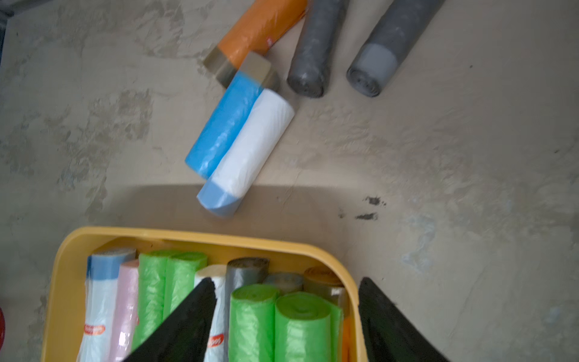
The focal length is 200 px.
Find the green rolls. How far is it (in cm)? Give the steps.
Pixel: (301, 325)
Endpoints: (275, 326), (330, 326)
Span in the image = 330 − 275 = 55 px
Real span ≈ 4.4 cm
Depth = focal length × real span ÷ span in the image = 200 × 4.4 ÷ 55 = 16.0 cm
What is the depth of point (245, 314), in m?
0.169
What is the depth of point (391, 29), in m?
0.205
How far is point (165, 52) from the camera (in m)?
0.334
